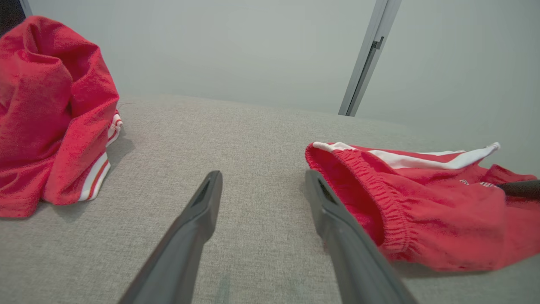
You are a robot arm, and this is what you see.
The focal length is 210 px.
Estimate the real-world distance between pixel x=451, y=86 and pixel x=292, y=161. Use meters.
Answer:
Just about 0.605 m.
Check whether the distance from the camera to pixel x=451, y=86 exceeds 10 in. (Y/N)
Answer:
Y
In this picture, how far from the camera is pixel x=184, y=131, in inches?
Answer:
11.2 in or so.
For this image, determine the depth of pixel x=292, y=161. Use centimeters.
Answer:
It's 25.6 cm away.
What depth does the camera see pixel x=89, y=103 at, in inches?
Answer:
Pixel x=89, y=103 sits about 7.7 in away.
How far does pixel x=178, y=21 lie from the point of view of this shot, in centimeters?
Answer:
47.0 cm or so.
